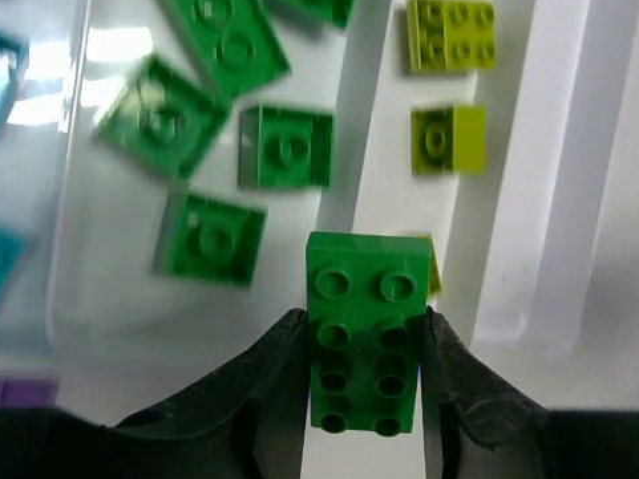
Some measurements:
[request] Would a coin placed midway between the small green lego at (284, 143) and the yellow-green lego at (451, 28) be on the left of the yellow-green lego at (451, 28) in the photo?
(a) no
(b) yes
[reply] b
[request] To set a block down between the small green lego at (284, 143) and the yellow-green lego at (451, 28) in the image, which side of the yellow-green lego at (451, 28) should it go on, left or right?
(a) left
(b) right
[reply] a
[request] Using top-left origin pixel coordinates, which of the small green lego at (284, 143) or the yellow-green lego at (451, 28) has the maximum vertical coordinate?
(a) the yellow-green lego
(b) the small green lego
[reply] b
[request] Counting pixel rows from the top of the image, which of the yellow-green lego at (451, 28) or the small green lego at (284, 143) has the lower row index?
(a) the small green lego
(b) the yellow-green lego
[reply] b
